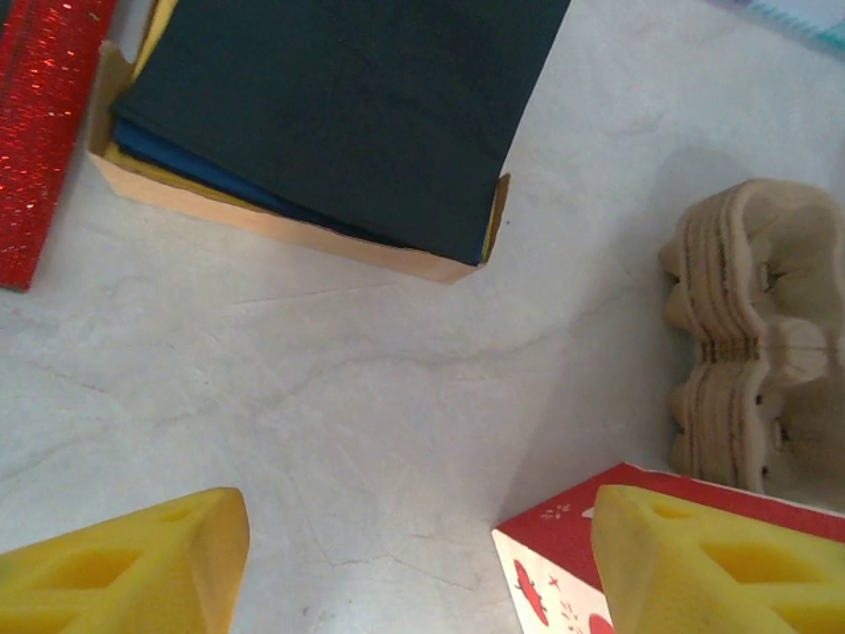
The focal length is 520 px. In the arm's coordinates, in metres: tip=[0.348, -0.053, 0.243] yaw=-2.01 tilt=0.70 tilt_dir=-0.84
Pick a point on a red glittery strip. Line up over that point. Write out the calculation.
Red glittery strip: pixel (41, 132)
Spot straight below the gripper: (295, 444)
Offset right in the image: about -0.132 m
Offset up in the image: about 0.154 m
Image right, in the arm's axes = (cos(yaw), sin(yaw)) = (cos(-2.01), sin(-2.01)) = (-0.425, -0.905)
Image up, in the arm's axes = (-sin(yaw), cos(yaw)) = (0.905, -0.425)
Move = offset right * image right + offset up * image up = -0.132 * (-0.425, -0.905) + 0.154 * (0.905, -0.425) = (0.195, 0.054) m
Target = tip + move = (0.348, -0.053) + (0.195, 0.054) = (0.543, 0.001) m
Distance to move = sqrt(0.195^2 + 0.054^2) = 0.202 m
Already lined up (within 0.02 m)? 0.202 >= 0.02, so no
